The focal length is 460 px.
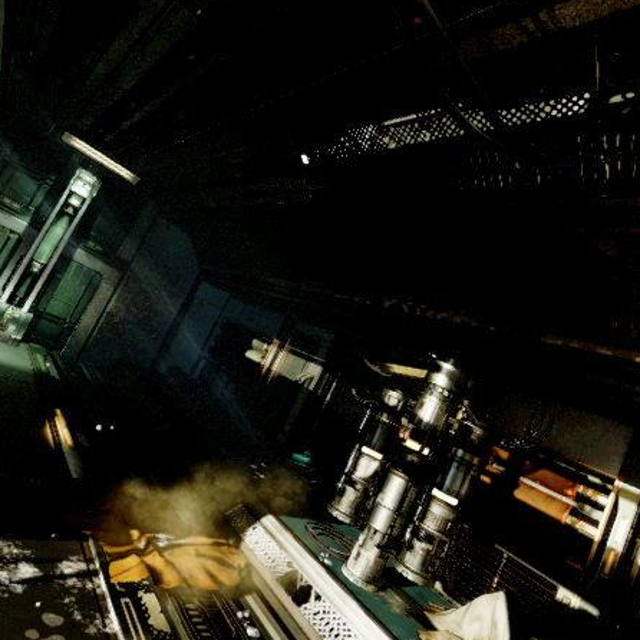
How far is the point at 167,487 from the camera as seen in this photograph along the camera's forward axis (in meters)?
6.09

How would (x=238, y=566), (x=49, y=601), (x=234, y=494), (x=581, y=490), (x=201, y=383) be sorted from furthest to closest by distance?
1. (x=201, y=383)
2. (x=234, y=494)
3. (x=581, y=490)
4. (x=238, y=566)
5. (x=49, y=601)

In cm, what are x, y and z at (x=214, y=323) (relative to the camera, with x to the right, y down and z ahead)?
(-297, 10, 1306)

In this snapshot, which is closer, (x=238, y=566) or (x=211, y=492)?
(x=238, y=566)

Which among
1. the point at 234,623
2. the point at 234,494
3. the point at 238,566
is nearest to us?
the point at 234,623

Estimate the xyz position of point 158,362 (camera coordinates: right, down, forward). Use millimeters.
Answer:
(-4284, 1126, 12364)

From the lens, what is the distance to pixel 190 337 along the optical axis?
12.7 m

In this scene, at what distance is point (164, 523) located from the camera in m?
4.85

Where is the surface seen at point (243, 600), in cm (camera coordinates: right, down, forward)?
(-70, 257, 426)

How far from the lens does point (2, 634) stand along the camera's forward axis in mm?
2739

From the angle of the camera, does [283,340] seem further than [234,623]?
Yes

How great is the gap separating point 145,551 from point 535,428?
4394mm

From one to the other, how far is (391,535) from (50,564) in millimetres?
2944

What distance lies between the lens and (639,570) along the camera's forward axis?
4.26 meters

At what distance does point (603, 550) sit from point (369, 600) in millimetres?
2370

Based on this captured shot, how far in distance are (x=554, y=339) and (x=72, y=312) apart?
412 inches

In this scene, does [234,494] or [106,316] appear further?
[106,316]

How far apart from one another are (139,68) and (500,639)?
807cm

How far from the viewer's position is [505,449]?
5683mm

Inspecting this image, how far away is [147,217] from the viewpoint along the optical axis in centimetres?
1158

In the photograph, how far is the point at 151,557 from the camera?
402 cm

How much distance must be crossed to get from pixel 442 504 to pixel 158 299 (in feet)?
31.9

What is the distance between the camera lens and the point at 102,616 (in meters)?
3.25
